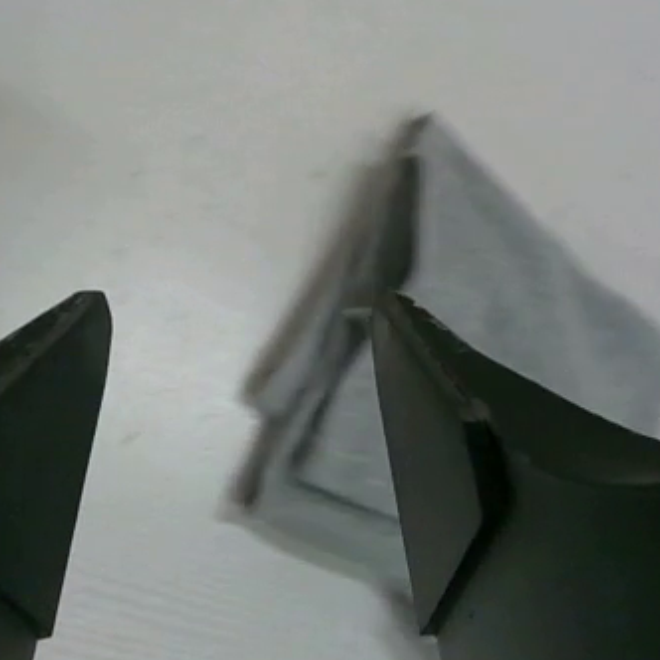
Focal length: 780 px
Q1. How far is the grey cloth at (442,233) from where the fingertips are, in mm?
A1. Around 177 mm, I'd say.

